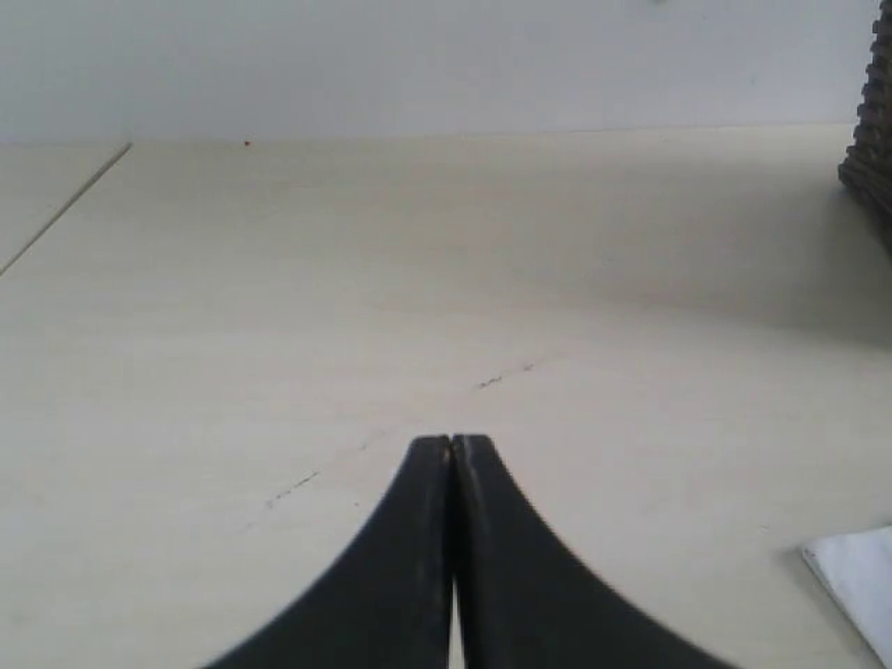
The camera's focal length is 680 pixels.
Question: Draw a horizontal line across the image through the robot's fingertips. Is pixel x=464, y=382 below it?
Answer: No.

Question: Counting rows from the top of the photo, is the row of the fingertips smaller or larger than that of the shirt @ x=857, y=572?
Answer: Smaller.

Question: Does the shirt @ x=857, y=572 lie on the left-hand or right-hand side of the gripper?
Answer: Right.

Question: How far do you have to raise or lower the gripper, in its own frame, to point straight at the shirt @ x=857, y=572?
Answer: 0.115 m down.

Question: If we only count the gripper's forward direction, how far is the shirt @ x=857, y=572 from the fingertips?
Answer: About 0.109 m.

